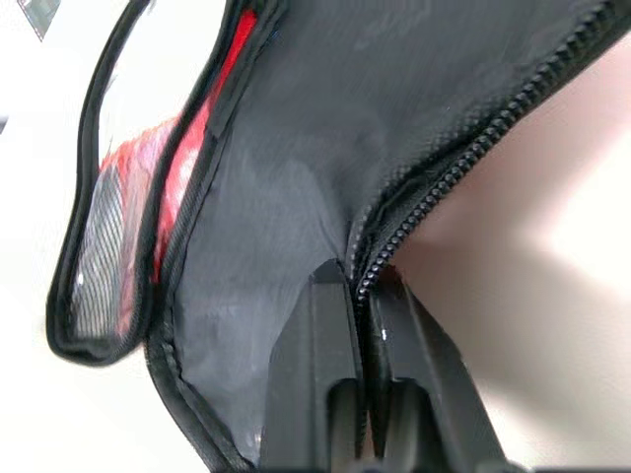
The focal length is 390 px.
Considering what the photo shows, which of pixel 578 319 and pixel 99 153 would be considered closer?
pixel 578 319

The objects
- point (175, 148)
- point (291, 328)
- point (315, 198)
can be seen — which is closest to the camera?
point (291, 328)

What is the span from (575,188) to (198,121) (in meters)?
0.142

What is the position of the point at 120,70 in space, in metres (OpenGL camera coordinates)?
(-0.119, 0.104, -0.242)

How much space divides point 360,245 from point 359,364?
0.082 ft

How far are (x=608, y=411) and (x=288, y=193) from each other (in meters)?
0.093

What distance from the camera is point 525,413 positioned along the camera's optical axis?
84mm

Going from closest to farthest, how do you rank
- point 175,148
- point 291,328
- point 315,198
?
point 291,328, point 315,198, point 175,148

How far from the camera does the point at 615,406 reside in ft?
0.252

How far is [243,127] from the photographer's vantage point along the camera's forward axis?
0.152m

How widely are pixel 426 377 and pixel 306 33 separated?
0.135m

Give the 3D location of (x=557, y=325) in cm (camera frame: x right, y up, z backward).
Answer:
(5.5, -2.0, -8.5)

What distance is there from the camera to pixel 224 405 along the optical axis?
0.121m

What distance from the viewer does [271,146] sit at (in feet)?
0.442

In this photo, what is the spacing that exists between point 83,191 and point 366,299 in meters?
0.209

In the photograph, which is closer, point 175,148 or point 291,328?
point 291,328

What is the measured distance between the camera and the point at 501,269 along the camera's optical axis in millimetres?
91

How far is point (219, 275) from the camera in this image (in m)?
0.136

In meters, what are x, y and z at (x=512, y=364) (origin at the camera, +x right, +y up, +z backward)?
(0.045, -0.029, -0.087)

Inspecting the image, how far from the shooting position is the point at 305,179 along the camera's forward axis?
0.116 meters

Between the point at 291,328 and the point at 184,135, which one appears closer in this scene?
the point at 291,328

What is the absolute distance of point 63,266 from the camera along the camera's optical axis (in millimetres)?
208

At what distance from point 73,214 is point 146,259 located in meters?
0.091
